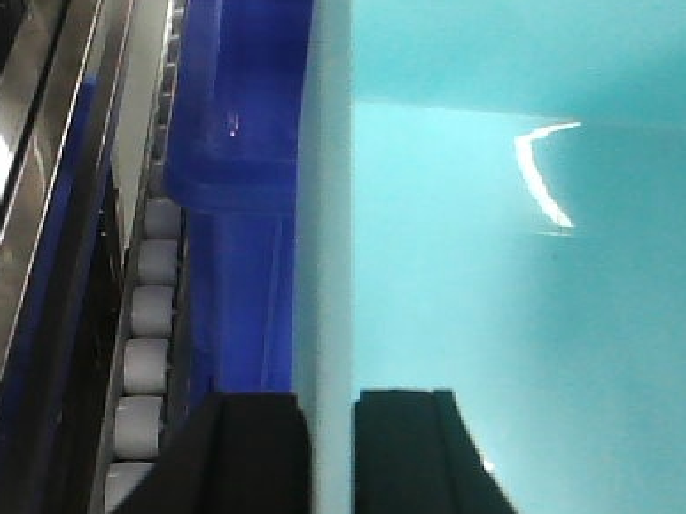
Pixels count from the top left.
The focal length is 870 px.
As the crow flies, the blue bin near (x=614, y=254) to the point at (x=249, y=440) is 16.1 centimetres.
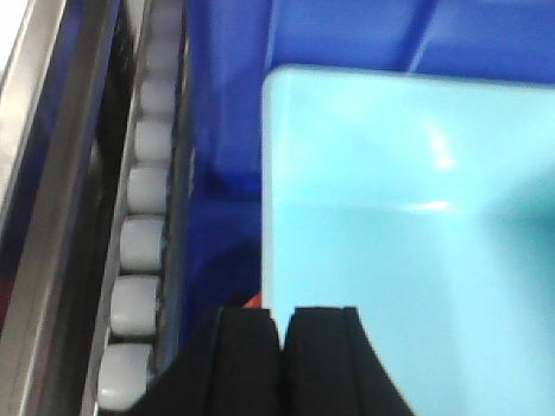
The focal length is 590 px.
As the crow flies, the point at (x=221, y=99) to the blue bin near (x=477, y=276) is 17.1 centimetres.
